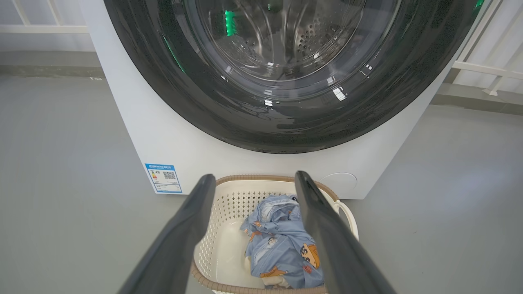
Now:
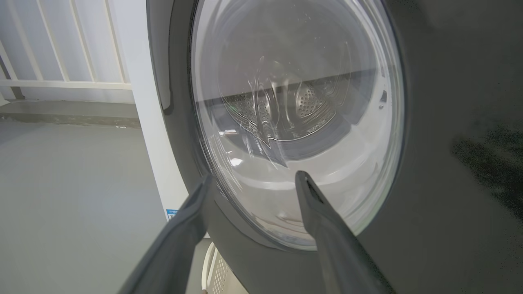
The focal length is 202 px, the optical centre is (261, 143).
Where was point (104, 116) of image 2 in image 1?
[75, 67]
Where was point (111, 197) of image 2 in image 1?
[87, 153]
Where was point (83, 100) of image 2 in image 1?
[50, 48]
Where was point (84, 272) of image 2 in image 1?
[60, 232]
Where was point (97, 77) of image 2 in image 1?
[62, 19]
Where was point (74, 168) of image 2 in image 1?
[44, 123]
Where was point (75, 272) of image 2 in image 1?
[50, 233]
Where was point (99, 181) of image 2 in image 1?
[73, 137]
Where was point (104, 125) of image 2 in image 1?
[77, 77]
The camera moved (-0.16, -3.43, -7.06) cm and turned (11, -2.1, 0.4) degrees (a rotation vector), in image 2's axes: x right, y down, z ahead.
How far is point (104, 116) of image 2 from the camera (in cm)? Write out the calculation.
Same point in image 1: (75, 67)
Lens distortion: too large to triangulate
Depth by eye ≈ 110.7 cm
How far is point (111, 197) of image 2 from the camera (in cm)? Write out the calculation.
Same point in image 1: (87, 153)
Lens distortion: too large to triangulate
Depth by eye ≈ 69.1 cm
